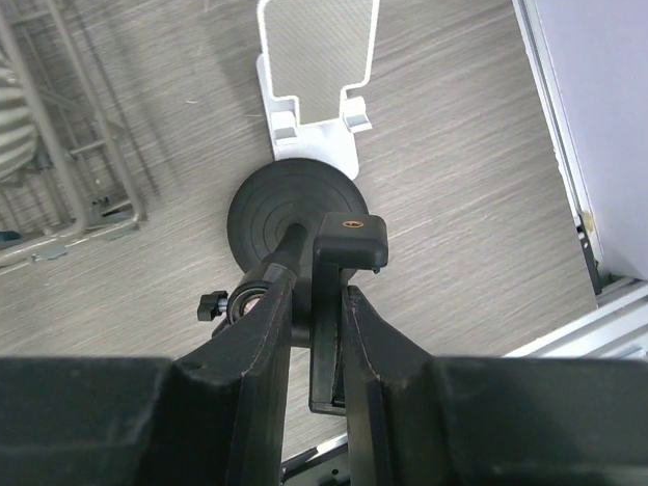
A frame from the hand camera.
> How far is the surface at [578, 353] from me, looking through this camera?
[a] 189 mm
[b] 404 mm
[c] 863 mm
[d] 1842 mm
[b] 404 mm
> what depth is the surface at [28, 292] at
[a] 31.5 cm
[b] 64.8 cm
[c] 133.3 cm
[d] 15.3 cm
[a] 31.5 cm
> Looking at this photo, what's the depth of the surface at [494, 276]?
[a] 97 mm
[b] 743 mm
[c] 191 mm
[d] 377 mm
[d] 377 mm
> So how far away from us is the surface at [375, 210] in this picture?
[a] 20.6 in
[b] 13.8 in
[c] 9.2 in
[b] 13.8 in
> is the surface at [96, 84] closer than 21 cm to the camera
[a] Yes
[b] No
[b] No
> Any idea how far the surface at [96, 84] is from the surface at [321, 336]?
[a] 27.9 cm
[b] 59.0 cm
[a] 27.9 cm
